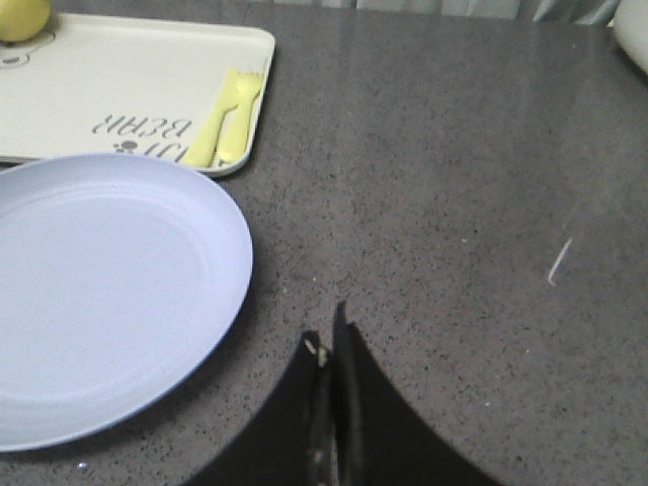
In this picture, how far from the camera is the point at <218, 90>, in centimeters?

50.0

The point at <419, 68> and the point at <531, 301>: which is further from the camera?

point at <419, 68>

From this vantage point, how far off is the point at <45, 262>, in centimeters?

34.3

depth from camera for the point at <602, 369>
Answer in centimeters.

31.0

